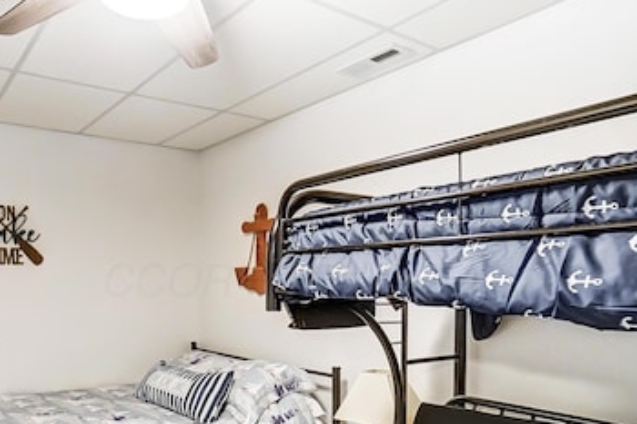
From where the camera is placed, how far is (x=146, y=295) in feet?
13.9

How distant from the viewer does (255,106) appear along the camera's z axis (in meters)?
3.57

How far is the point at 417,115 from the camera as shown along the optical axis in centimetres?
303

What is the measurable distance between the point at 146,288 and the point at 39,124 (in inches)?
56.4

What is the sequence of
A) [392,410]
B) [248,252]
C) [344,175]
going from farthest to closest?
1. [248,252]
2. [392,410]
3. [344,175]

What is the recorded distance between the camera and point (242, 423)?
9.65ft

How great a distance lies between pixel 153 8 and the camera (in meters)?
1.78

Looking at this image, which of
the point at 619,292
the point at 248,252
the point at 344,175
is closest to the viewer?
the point at 619,292

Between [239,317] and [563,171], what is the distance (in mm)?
2939

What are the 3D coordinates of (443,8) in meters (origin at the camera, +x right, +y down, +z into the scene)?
(0.48, -0.81, 2.51)

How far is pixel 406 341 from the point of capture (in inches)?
110

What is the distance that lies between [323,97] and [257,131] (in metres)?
0.73

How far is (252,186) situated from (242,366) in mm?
1325

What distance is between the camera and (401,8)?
8.15 feet

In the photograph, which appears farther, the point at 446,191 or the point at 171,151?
the point at 171,151

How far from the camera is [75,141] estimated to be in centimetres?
399

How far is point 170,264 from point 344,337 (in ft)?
5.91

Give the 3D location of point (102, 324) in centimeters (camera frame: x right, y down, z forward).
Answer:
(-161, 84, 395)

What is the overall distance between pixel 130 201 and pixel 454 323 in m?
2.64

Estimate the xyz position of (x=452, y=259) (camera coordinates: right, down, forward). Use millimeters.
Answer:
(359, 138, 1644)

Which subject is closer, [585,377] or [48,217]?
[585,377]

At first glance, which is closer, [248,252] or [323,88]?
[323,88]

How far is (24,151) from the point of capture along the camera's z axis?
12.2 feet
